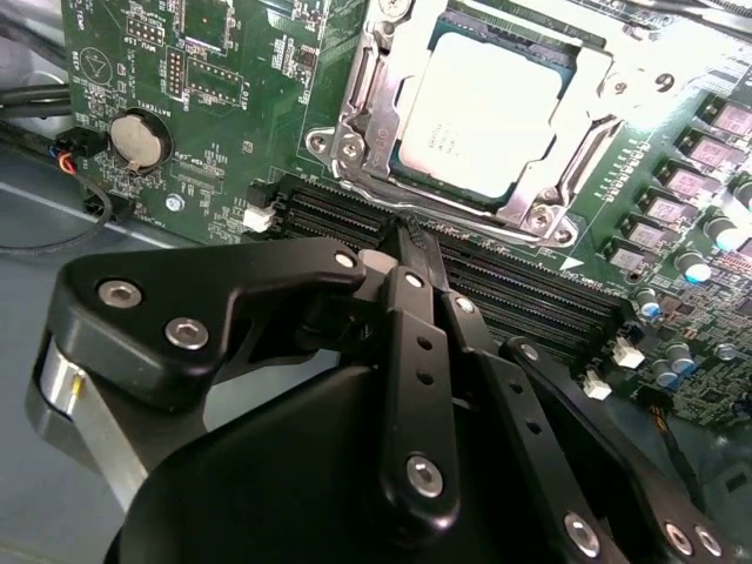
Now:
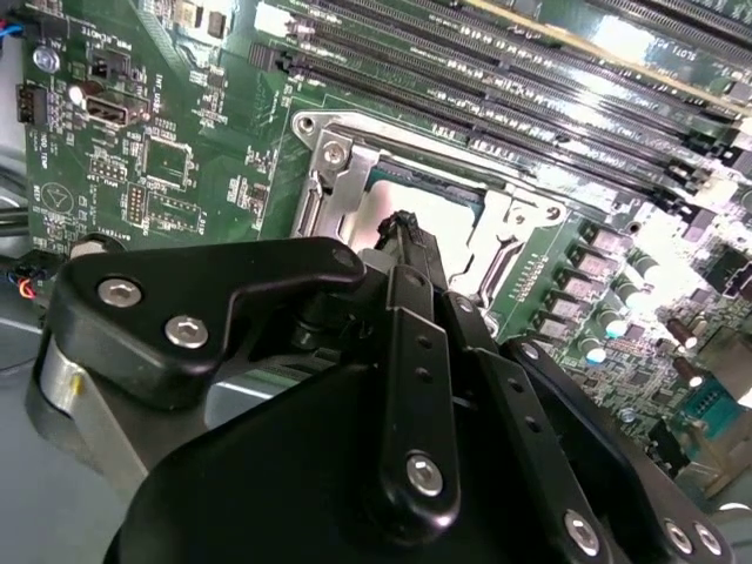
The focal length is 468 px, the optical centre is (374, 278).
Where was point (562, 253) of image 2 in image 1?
[669, 140]
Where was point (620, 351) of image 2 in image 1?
[729, 272]
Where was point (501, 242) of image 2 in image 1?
[591, 121]
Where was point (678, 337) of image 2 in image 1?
out of view
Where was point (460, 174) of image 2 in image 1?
[548, 26]
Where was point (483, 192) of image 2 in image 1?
[575, 51]
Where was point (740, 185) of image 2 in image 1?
out of view
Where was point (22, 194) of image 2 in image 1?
[64, 66]
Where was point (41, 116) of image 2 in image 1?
out of view
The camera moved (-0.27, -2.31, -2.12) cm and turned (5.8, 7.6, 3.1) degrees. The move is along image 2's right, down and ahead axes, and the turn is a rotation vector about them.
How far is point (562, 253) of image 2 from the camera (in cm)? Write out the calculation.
In image 1: (669, 140)
Lens distortion: small
Without the rotation = (669, 140) rotated by (-5.8, -7.6, -3.1) degrees = (577, 185)
Disparity in y = 185 − 253 = -68 px
Pixels from centre = 185 − 278 = -93 px
Depth = (focal length × move down − pixels from centre × move ahead) / disparity = (468 × (-2.31) − (-93) × (-2.12)) / (-68) = (-1081.08 − 197.16) / (-68) = -1278.24 / (-68) = 18.8 cm
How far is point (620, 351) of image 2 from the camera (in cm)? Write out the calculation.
In image 1: (729, 272)
Lens distortion: small
Without the rotation = (729, 272) rotated by (-5.8, -7.6, -3.1) degrees = (641, 302)
Disparity in y = 302 − 351 = -49 px
Pixels from centre = 302 − 278 = 24 px
Depth = (focal length × move down − pixels from centre × move ahead) / disparity = (468 × (-2.31) − 24 × (-2.12)) / (-49) = (-1081.08 − (-50.88)) / (-49) = -1030.2 / (-49) = 21.0 cm
